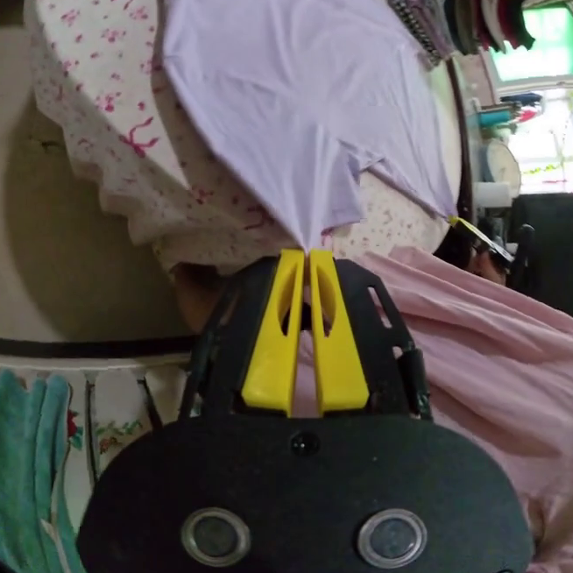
the depth at the point at <262, 40> in inches? No need to be exact. Spell it out.
Answer:
seven inches
Which one is more distant from the lens: the point at <362, 65> or the point at <312, 57>?
Answer:
the point at <362, 65>
How far do you reckon the point at <312, 57> is from the point at <190, 49> in inches? No need to be exact. Spell it out.
Answer:
seven inches
Tell me if the point at <360, 100> is nearer to the camera than 20 inches. (yes/no)
Answer:
yes
The point at <190, 49> — depth in inches? No need to be exact. Spell it out.
Answer:
six inches
Which is at less depth: the point at <324, 55> or the point at <357, 108>?
Answer:
the point at <324, 55>
